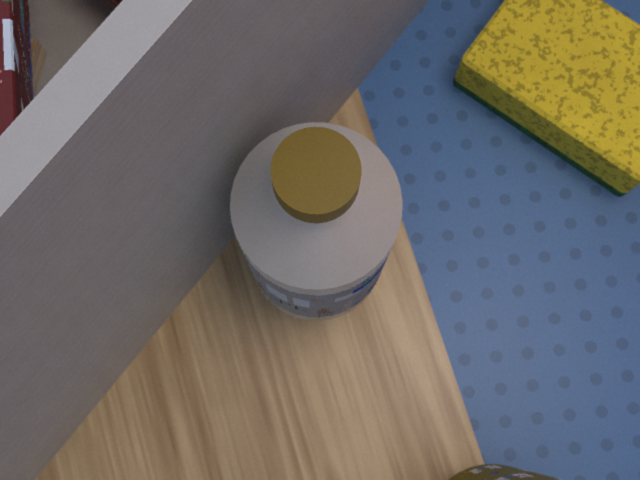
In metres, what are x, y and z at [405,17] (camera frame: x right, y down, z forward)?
(0.044, -0.113, 0.428)

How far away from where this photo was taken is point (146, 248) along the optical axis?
0.31 meters

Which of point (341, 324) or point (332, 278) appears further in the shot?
point (341, 324)

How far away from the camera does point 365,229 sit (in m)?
0.30

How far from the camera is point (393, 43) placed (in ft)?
1.46

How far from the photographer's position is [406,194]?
428 mm

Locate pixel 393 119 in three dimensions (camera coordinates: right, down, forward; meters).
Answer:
(0.038, -0.062, 0.436)

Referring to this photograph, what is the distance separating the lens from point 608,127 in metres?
0.40

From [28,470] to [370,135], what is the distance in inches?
9.02

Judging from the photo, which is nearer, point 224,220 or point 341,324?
point 224,220

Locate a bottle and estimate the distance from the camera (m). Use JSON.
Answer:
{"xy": [316, 218], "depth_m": 0.279}

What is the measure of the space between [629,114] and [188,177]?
0.22 metres

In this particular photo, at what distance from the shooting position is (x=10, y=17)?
0.951ft

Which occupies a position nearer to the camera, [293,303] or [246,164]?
[246,164]

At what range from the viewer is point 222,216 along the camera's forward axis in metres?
0.38

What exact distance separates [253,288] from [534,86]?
0.553ft

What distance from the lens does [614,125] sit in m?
0.40

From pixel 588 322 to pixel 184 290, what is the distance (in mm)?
199
